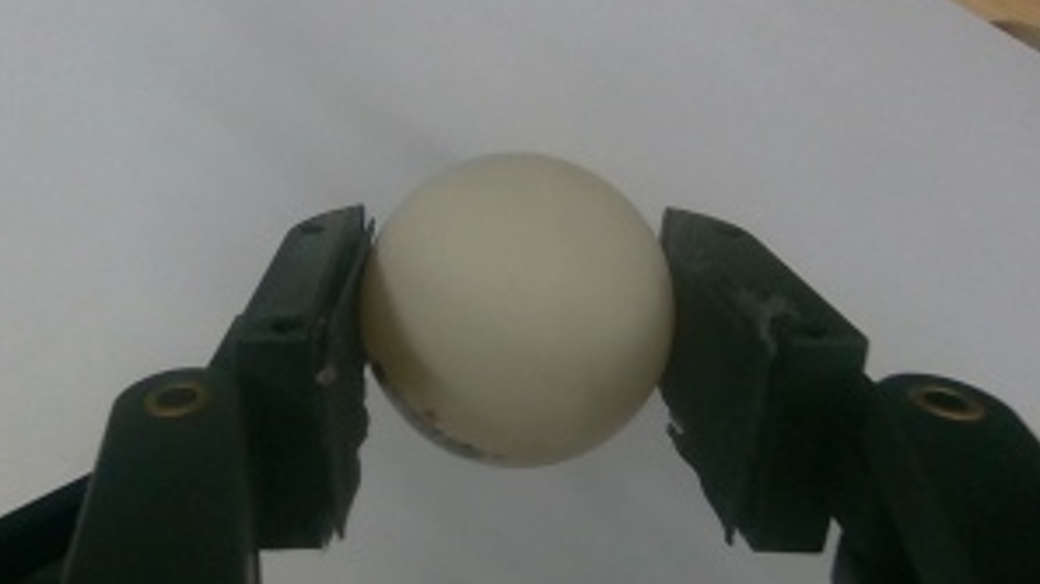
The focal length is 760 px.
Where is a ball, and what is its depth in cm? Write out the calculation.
Pixel: (502, 400)
Edge pixels: (362, 309), (670, 309)
Size in the image = 670 − 362 = 308 px
Real size ≈ 3.7 cm
Distance = focal length × real size / size in the image = 760 × 3.7 / 308 = 9.1 cm
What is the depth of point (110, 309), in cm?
20.5
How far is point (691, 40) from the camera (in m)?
0.26
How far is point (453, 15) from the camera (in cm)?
25.5
